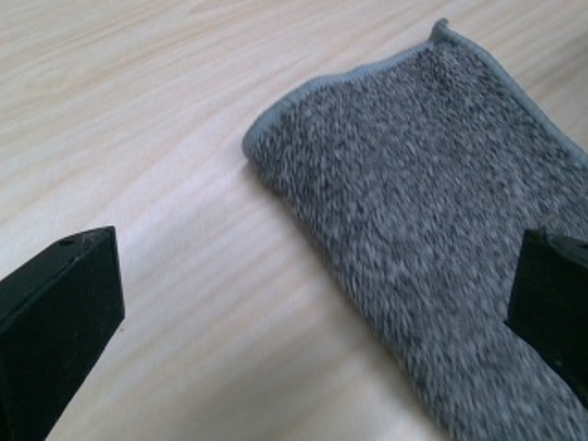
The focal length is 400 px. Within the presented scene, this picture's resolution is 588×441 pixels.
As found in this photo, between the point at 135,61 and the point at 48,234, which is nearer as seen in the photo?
the point at 48,234

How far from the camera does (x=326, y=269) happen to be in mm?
155

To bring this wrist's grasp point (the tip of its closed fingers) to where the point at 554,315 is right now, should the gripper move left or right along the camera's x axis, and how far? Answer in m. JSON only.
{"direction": "right", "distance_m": 0.046}

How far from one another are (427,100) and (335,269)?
0.09 meters

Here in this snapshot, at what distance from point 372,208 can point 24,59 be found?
16.9 centimetres

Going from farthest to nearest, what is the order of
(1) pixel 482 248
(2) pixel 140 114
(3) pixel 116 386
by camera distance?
(2) pixel 140 114 → (1) pixel 482 248 → (3) pixel 116 386

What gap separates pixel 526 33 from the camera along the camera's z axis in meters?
0.23

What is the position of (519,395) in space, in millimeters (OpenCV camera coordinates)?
(71, 55, 128)

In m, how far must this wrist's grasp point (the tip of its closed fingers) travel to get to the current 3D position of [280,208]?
0.05

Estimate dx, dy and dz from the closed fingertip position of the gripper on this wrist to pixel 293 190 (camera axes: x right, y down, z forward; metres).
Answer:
(-0.006, -0.018, 0.039)

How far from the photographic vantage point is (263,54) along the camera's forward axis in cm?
19.6

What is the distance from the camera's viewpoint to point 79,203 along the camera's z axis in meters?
0.15

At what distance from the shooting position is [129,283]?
142 millimetres

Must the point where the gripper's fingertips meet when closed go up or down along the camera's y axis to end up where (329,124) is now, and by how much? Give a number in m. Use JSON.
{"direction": "up", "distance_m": 0.043}

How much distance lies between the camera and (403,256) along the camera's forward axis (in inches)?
5.61

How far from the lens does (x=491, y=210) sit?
0.521 ft

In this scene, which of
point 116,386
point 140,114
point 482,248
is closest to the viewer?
point 116,386

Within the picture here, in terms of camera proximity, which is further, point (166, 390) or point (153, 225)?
point (153, 225)

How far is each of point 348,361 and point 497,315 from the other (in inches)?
2.08

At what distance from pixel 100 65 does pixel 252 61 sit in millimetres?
71

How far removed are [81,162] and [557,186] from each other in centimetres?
19.4

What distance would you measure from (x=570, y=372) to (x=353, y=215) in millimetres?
81

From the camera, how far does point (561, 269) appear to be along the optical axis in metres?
0.08

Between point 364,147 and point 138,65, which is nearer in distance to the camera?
point 364,147

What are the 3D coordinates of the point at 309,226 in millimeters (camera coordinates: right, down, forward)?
(6, 2, 152)

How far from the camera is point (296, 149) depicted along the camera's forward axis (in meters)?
0.15

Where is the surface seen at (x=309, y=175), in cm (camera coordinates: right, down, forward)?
(0.6, -1.7, 15.0)
